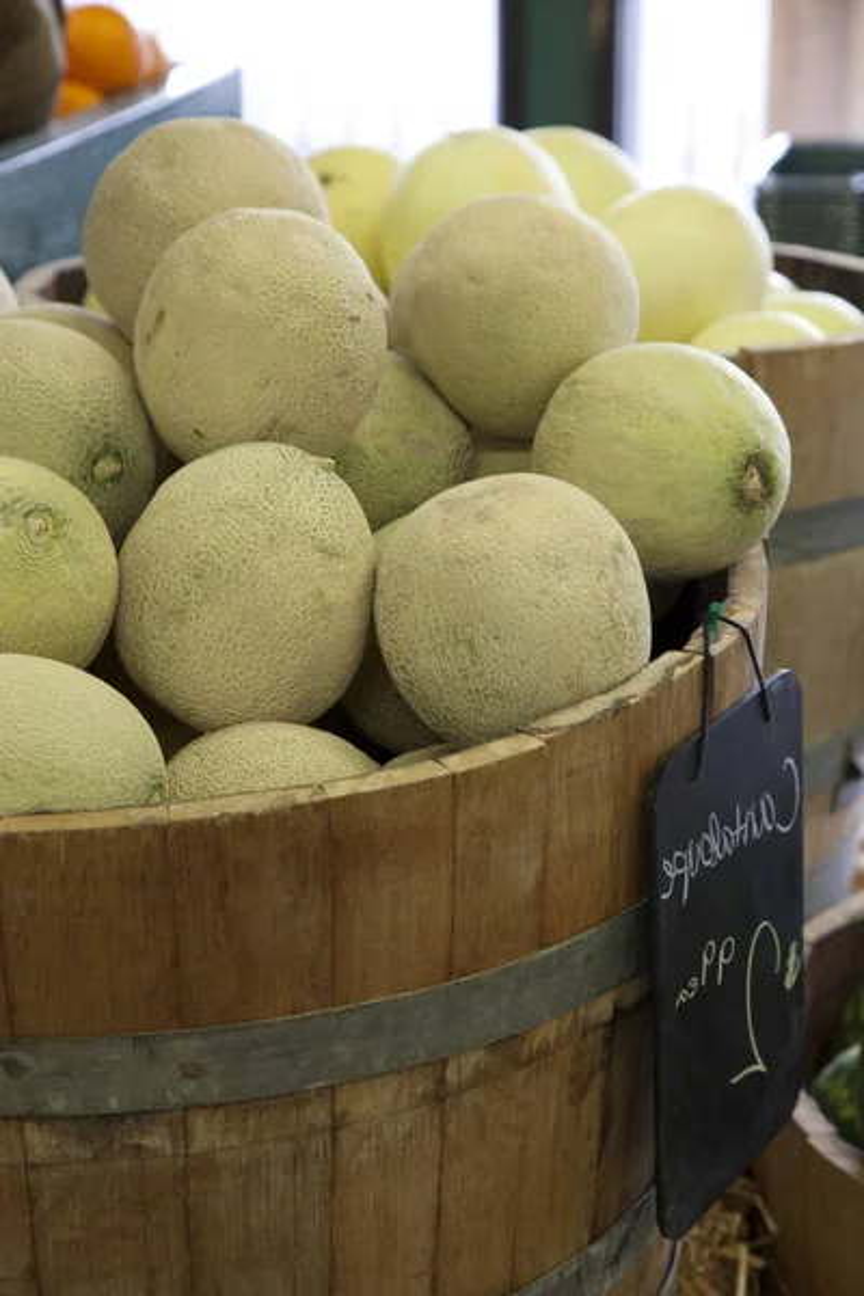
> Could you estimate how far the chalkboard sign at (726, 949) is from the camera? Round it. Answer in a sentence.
The camera is separated from the chalkboard sign at (726, 949) by 48 in.
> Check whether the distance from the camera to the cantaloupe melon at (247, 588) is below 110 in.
yes
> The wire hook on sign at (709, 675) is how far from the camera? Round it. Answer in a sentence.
Relative to the camera, the wire hook on sign at (709, 675) sits at a depth of 46 in.
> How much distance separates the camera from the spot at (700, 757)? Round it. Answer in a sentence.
The depth of the spot at (700, 757) is 46 in.
